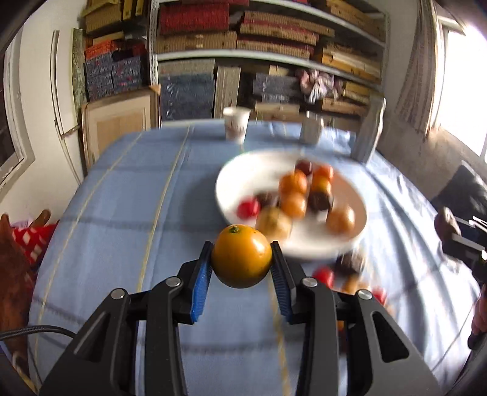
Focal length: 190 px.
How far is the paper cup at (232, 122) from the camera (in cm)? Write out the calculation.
Actual span ≈ 6.1 cm
Opposite edges: (224, 121), (247, 126)
Apparent span = √((247 − 224)² + (126 − 121)²) = 24 px
Depth = focal length × actual span ÷ apparent span = 190 × 6.1 ÷ 24 = 48.3 cm
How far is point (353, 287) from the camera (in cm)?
17.1
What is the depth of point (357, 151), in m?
0.465
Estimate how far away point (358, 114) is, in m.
1.196
